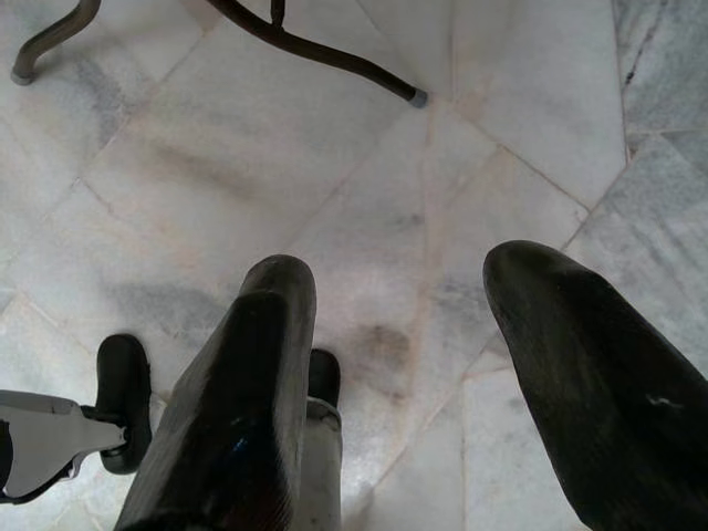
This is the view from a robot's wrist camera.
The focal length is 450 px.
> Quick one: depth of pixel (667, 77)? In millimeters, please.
I'd estimate 681mm.
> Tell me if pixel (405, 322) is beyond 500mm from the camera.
yes
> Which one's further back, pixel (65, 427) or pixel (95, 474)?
Pixel (95, 474) is further away.
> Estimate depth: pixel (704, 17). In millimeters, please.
I'd estimate 690mm.
